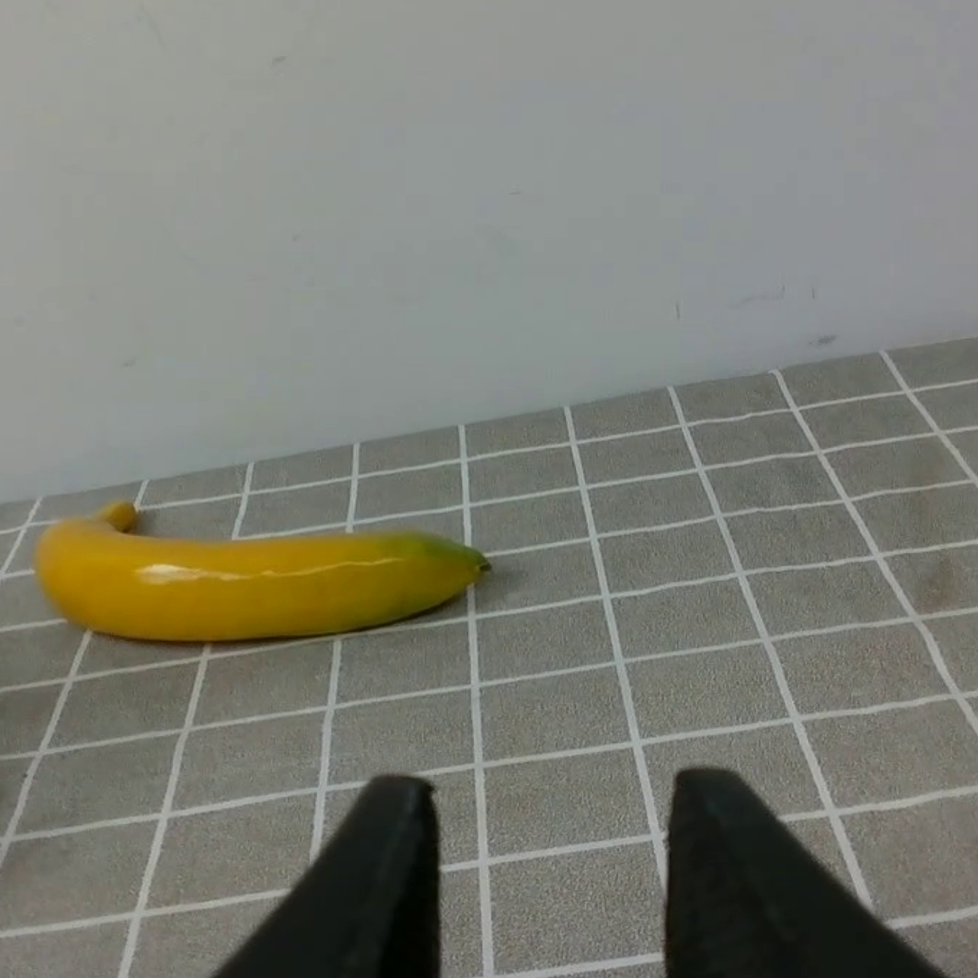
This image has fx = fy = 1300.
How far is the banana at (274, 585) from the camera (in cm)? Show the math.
Actual size: about 15.5 cm
Endpoints: (35, 560), (440, 603)
Apparent size = sqrt((440 - 35)^2 + (603 - 560)^2) = 407 px
Distance from the camera = focal length * actual size / apparent size = 1300 * 15.5 / 407 = 49.5 cm
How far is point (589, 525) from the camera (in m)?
0.499
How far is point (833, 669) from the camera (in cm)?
40.3
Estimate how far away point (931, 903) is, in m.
0.321
